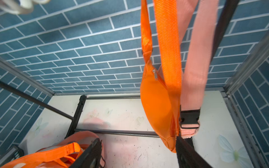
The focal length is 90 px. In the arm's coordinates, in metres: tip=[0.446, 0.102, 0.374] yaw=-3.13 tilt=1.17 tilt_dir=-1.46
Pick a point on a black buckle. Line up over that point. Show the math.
Black buckle: pixel (189, 117)
Where the gripper would land: (156, 163)
Error right in the picture ≈ 0.098 m
Error up in the picture ≈ 0.071 m
Picture right, in the arm's axes = (cos(yaw), sin(yaw)) = (cos(-3.13), sin(-3.13)) = (-1.000, -0.012)
Picture up, in the arm's axes = (-sin(yaw), cos(yaw)) = (0.012, -1.000)
Move = error right * picture right + error up * picture up = 0.098 * (-1.000, -0.012) + 0.071 * (0.012, -1.000) = (-0.097, -0.072) m
Target = tip + move = (0.446, 0.102) + (-0.097, -0.072) = (0.349, 0.030) m
Distance to move = sqrt((-0.097)^2 + (-0.072)^2) = 0.121 m
Lined up before the move (within 0.02 m)? 0.121 >= 0.02, so no
